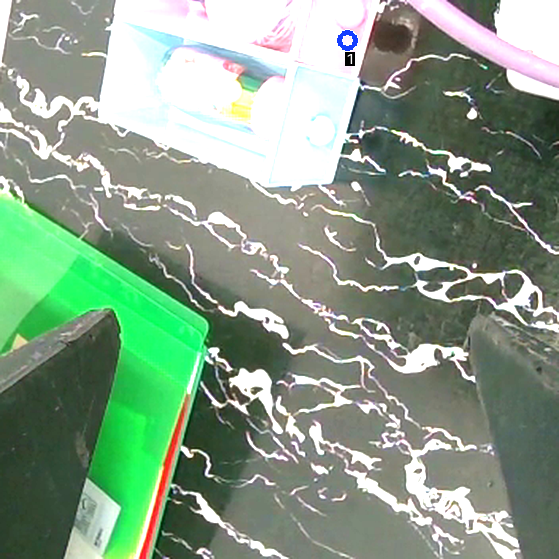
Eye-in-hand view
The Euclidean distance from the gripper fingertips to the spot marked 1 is 0.288 m.
